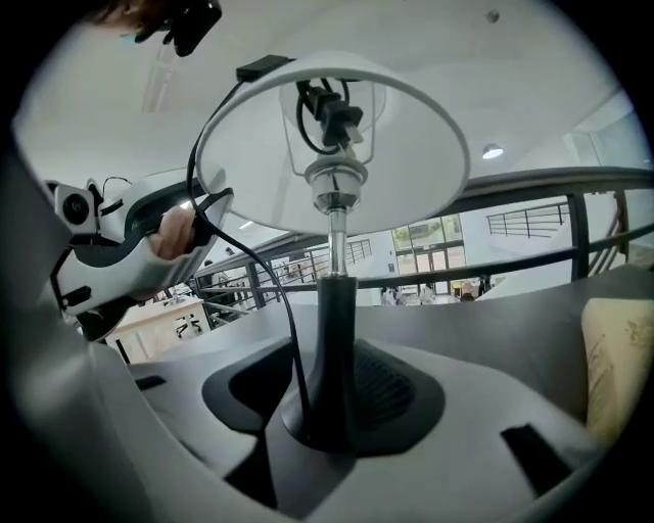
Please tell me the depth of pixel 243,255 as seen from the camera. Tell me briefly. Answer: Depth: 81.6 cm.
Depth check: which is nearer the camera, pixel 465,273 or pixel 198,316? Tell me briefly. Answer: Pixel 465,273 is closest.
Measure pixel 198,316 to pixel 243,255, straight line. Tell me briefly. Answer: Approximately 66.1 cm.
